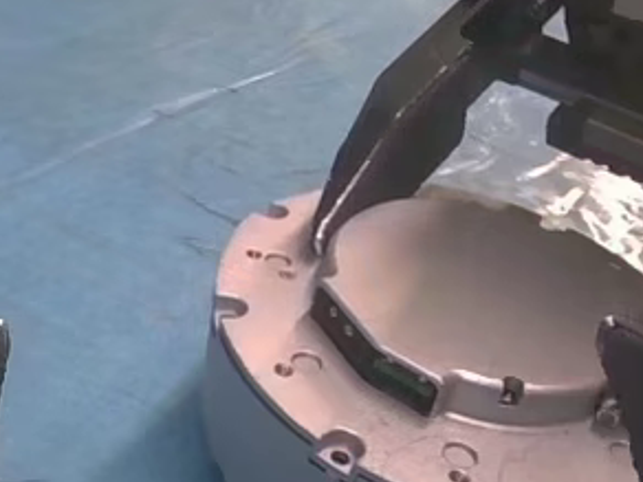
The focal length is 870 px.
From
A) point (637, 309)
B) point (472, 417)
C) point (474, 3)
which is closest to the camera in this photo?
point (472, 417)

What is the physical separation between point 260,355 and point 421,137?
0.064 m

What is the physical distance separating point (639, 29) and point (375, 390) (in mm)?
95

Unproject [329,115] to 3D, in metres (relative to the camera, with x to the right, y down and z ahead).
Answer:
(0.003, -0.047, 0.332)

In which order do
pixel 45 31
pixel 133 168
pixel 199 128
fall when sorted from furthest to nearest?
pixel 45 31, pixel 199 128, pixel 133 168

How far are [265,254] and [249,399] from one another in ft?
0.119

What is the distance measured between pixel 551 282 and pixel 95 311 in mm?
104

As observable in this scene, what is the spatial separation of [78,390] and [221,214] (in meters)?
0.087

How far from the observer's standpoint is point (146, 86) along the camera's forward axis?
12.72 inches

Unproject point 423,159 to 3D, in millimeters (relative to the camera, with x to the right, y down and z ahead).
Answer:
(21, -17, 189)

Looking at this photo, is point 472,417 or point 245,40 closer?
point 472,417

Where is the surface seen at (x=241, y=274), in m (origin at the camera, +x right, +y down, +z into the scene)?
(-0.015, 0.006, 0.163)

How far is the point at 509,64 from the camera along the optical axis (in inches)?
7.91

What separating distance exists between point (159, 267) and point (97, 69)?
0.442 ft

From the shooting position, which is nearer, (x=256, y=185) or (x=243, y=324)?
(x=243, y=324)

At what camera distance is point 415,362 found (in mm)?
141

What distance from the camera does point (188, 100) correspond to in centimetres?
32.0

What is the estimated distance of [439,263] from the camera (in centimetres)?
16.4

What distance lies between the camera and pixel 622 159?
0.660 ft

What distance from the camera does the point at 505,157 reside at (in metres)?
0.329

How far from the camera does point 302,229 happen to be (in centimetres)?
17.7

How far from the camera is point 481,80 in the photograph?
195 mm

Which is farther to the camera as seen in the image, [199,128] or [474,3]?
[199,128]
